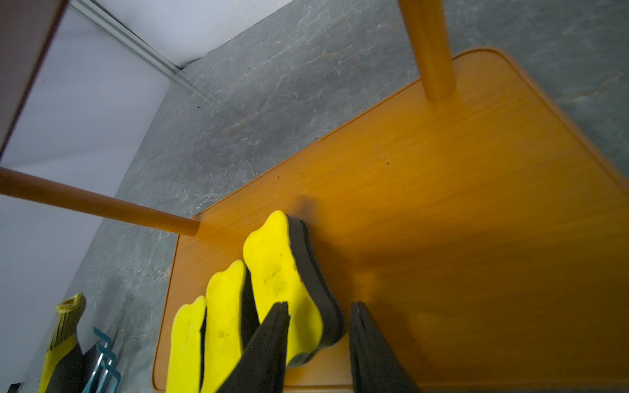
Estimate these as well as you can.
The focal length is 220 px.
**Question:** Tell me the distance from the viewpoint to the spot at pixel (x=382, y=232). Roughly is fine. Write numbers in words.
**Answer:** eleven centimetres

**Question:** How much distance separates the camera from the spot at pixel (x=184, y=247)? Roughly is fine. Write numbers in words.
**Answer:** twenty-two centimetres

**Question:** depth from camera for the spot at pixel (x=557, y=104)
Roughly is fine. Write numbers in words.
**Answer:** ten centimetres

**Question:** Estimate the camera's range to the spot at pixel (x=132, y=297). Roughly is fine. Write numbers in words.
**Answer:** twenty-seven centimetres

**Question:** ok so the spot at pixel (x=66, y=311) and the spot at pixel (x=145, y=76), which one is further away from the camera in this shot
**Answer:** the spot at pixel (x=145, y=76)

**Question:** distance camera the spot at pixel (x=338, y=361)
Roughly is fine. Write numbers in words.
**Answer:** ten centimetres

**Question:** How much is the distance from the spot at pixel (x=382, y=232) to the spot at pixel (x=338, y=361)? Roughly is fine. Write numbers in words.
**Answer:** six centimetres

